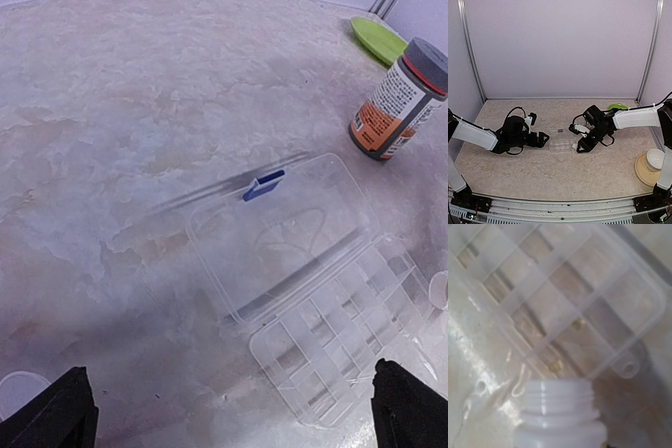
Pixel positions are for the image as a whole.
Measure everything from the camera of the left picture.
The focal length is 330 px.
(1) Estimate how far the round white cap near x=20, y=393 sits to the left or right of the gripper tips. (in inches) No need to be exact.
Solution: Something like 4 inches to the left.
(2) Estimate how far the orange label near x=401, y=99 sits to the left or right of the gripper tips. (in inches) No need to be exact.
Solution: Something like 5 inches to the right.
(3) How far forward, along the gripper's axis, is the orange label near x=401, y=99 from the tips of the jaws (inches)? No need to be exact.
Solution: About 7 inches.
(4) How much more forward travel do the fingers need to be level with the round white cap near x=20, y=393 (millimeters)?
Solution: Approximately 11 millimeters.
